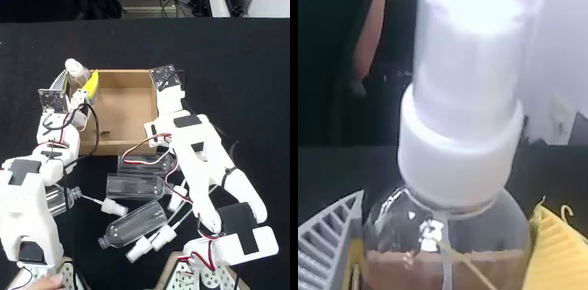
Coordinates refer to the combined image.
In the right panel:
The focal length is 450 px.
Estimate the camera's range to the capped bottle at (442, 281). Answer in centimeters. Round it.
10 centimeters
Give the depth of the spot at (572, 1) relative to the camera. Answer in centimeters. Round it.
118 centimeters
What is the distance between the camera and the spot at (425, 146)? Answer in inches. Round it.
4 inches
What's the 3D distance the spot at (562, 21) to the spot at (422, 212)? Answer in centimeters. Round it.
124 centimeters
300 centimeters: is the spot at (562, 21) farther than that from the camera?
no
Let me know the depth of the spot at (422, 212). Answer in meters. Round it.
0.10 meters
